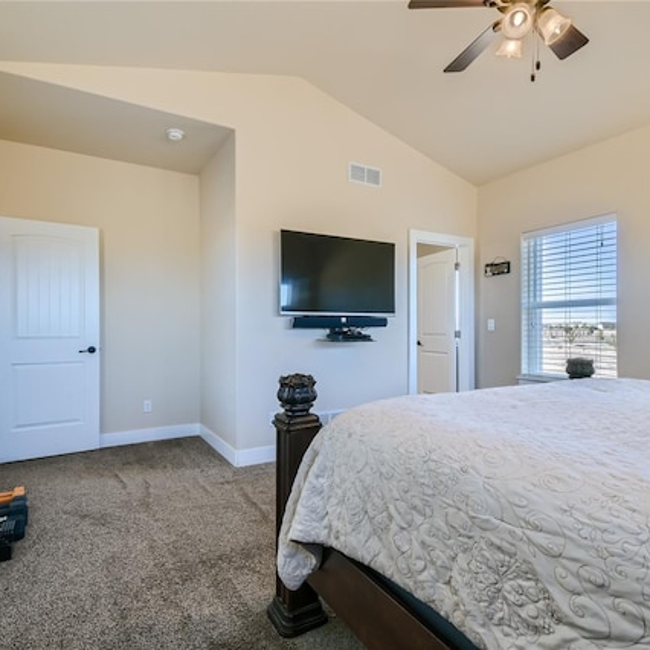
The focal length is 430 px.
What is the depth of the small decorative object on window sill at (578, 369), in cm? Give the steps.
Opposite edges: (565, 369), (595, 369)
Real size ~ 16.1 cm
Size in the image = 595 - 565 = 30 px
Depth = focal length * real size / size in the image = 430 * 16.1 / 30 = 230.8 cm
